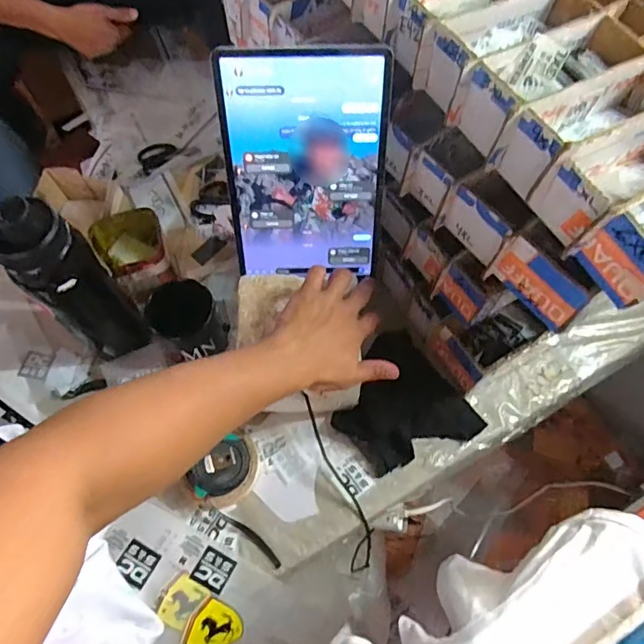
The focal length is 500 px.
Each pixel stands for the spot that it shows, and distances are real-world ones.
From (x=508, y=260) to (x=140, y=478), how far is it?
38.7cm

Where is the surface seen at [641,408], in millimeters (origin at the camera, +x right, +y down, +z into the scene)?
(788, 214, 1237)

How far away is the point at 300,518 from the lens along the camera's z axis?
56.6 cm

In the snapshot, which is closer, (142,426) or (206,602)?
(142,426)

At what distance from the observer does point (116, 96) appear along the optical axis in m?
0.94

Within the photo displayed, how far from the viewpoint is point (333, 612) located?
77.4cm

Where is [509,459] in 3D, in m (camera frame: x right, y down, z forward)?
(0.480, 0.353, 1.286)

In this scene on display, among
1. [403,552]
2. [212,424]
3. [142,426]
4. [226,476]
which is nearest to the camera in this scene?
[142,426]

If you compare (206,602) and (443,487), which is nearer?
(206,602)

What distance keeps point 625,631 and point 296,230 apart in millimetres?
460

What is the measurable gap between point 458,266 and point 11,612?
469 millimetres

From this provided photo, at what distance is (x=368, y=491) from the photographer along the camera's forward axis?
1.903 ft

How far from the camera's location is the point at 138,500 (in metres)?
0.34

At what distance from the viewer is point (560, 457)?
1366mm

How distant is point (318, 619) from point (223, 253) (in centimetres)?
57.0

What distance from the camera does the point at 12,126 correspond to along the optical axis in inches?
44.73

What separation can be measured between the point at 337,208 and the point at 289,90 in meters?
0.13

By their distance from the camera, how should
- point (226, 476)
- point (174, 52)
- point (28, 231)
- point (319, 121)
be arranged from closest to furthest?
point (28, 231), point (319, 121), point (226, 476), point (174, 52)

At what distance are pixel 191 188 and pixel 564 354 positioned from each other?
0.60m

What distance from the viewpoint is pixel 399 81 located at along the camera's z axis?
0.53 m

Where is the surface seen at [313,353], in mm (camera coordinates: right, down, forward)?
(-8, 29, 468)

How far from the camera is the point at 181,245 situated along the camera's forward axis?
29.30 inches
